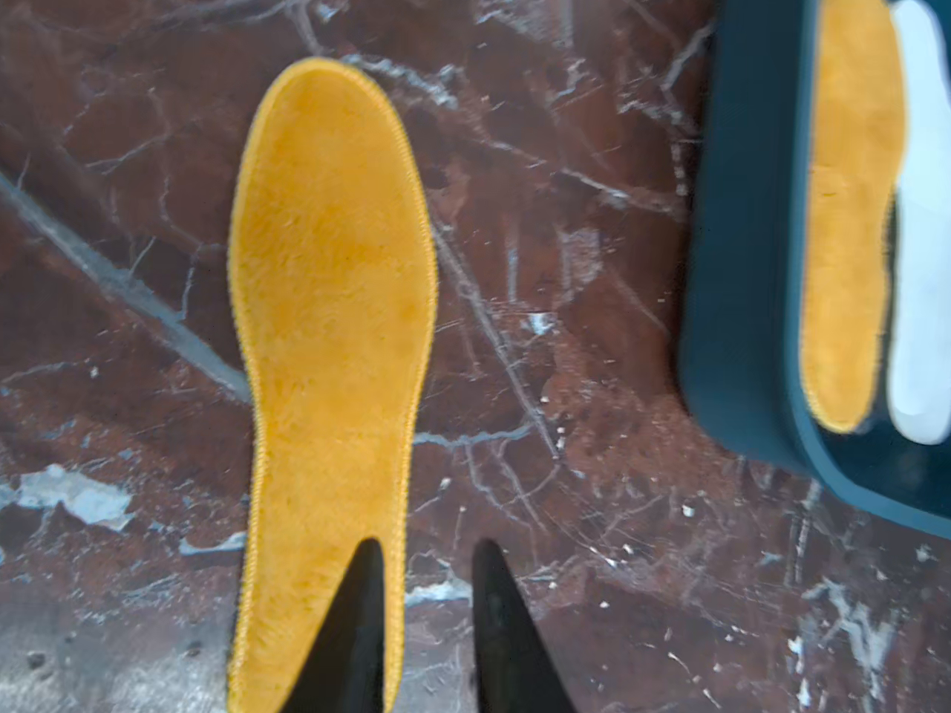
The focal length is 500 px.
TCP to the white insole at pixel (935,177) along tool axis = 22.0 centimeters.
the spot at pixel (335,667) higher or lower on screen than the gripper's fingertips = Lower.
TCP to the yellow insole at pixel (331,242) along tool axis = 11.6 centimeters.
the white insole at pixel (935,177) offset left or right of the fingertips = 28.9 centimeters to the right.
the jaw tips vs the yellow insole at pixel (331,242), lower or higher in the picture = Lower.
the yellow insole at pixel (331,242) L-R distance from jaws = 4.0 centimeters to the left.
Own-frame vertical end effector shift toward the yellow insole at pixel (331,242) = Up.
